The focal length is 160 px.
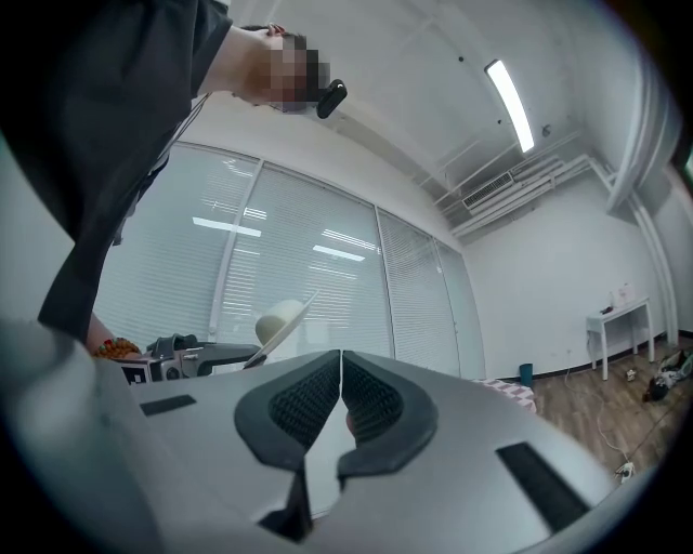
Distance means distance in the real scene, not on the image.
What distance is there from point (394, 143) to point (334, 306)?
2.38m

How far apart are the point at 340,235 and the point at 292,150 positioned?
94.1 cm

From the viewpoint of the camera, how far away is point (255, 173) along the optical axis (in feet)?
3.24

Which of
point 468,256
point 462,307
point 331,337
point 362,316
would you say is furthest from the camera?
point 468,256

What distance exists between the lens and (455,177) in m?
2.31

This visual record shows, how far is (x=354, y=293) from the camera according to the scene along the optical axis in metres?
1.09

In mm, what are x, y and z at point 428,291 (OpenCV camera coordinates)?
(868, 186, 1596)

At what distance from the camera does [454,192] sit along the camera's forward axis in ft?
8.26

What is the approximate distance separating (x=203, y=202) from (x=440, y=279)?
2341mm

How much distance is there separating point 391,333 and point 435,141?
8.610ft

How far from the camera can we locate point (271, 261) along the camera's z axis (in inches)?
34.24

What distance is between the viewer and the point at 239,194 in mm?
885

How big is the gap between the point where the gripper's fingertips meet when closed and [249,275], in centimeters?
83.5

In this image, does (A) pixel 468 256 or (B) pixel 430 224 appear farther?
(A) pixel 468 256

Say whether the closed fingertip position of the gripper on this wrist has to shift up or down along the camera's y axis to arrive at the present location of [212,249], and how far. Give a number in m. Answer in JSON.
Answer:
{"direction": "up", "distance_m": 0.181}

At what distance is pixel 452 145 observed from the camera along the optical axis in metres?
1.79

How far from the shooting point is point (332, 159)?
1507 millimetres

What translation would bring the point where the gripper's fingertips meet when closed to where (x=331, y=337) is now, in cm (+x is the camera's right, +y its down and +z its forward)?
(-7.0, 31.1, 79.6)

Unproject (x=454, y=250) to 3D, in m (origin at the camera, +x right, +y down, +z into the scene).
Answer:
(1.895, -0.407, 2.521)

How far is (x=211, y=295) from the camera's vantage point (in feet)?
2.12

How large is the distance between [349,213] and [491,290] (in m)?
2.77

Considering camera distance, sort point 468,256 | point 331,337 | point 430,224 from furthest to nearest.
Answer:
point 468,256 → point 430,224 → point 331,337

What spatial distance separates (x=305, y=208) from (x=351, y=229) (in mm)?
394

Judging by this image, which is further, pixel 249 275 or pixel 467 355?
pixel 467 355

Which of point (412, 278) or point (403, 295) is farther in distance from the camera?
point (412, 278)

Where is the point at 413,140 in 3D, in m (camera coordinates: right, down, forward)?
(0.956, -1.890, 1.824)

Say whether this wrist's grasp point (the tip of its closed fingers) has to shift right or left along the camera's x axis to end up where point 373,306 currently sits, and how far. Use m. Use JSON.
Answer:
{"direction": "right", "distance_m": 0.203}
